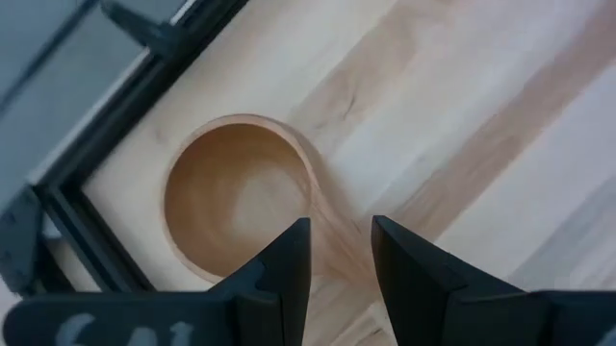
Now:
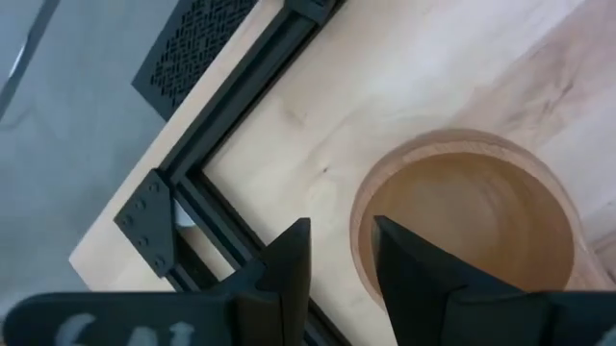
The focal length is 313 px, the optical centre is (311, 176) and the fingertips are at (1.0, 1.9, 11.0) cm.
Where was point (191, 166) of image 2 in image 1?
[65, 180]
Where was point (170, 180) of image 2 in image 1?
[43, 192]
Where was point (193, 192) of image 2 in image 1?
[65, 205]
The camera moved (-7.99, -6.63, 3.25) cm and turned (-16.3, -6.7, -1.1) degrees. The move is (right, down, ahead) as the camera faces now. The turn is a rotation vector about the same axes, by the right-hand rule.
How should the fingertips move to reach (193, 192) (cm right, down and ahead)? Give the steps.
In image 1: (65, 205)
Lens distortion: small
Without the rotation = (65, 205) rotated by (16.3, 6.7, 1.1) degrees = (117, 112)
Parallax in y = 112 - 192 = -80 px
Pixels from centre = 112 - 176 = -64 px
Depth = (focal length * move down - pixels from centre * move ahead) / parallax = (313 * (-6.63) - (-64) * 3.25) / (-80) = (-2075.19 - (-208)) / (-80) = -1867.19 / (-80) = 23.3 cm
Right of the camera = (x - centre x) * depth / focal length = (193 - 311) * 23.3 / 313 = -8.8 cm
Down from the camera = (y - centre y) * depth / focal length = (192 - 176) * 23.3 / 313 = 1.2 cm
Offset = (right, down, depth) - fingertips = (-8.8, 1.2, 23.3) - (1.0, 1.9, 11.0) = (-9.8, -0.7, 12.3) cm
Is that point where the fingertips would close? no
